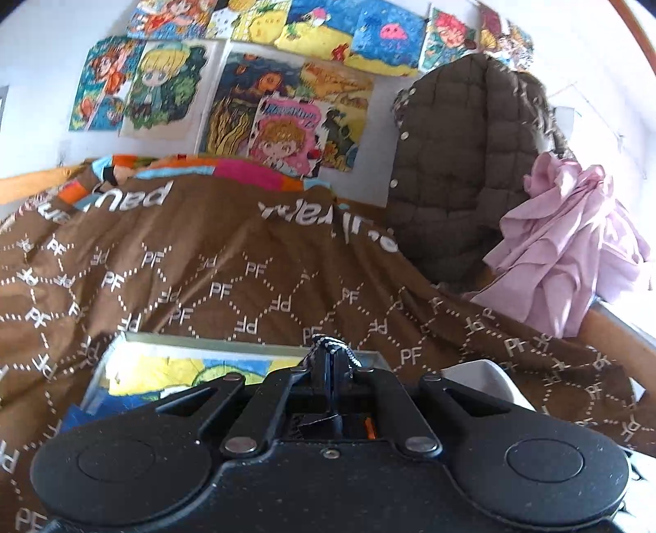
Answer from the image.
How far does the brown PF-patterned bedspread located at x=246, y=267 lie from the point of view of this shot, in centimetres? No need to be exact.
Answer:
49 centimetres
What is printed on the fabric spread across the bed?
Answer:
White letters and dotted lines
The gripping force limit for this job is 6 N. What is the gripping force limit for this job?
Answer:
The gripping force limit is 6 N.
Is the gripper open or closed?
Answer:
The gripper looks closed.
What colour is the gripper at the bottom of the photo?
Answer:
The gripper is black.
